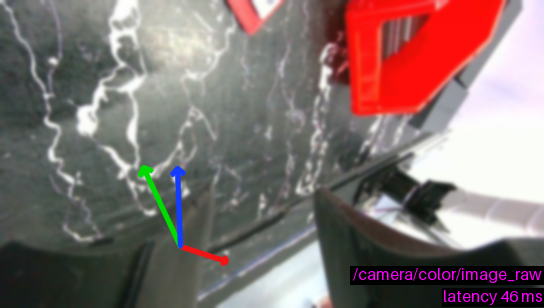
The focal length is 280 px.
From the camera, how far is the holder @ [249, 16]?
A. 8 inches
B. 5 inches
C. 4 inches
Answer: A. 8 inches
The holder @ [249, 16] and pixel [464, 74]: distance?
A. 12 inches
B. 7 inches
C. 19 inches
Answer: C. 19 inches
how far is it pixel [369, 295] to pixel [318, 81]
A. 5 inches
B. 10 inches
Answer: B. 10 inches
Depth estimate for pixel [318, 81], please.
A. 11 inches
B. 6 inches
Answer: A. 11 inches
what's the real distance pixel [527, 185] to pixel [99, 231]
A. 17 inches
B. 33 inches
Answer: B. 33 inches
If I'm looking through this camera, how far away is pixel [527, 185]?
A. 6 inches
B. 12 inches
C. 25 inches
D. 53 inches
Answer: C. 25 inches
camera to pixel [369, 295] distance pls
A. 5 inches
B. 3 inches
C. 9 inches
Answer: B. 3 inches
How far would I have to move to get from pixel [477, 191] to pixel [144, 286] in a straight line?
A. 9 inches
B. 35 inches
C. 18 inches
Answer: B. 35 inches
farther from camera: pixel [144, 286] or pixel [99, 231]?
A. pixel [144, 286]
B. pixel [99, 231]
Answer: B. pixel [99, 231]
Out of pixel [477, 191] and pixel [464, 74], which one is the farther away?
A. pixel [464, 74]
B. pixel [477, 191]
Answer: B. pixel [477, 191]
